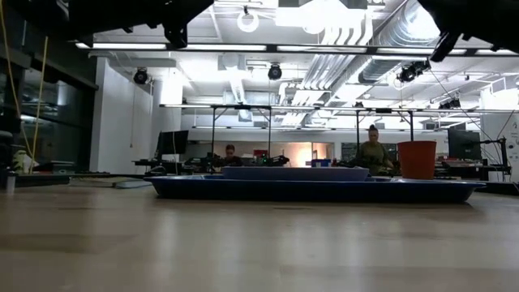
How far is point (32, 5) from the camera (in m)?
0.371
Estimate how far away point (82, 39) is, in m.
0.412
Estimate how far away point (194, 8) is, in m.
0.426
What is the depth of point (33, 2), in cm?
37.2
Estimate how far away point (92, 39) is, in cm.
43.6
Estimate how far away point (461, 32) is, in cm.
42.9
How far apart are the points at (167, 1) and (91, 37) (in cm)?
15.8
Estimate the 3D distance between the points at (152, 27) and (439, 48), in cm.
47.9
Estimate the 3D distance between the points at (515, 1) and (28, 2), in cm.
68.2
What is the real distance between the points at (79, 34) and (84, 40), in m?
0.011
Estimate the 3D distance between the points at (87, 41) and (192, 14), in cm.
17.3
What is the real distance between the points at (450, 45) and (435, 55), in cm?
2.5
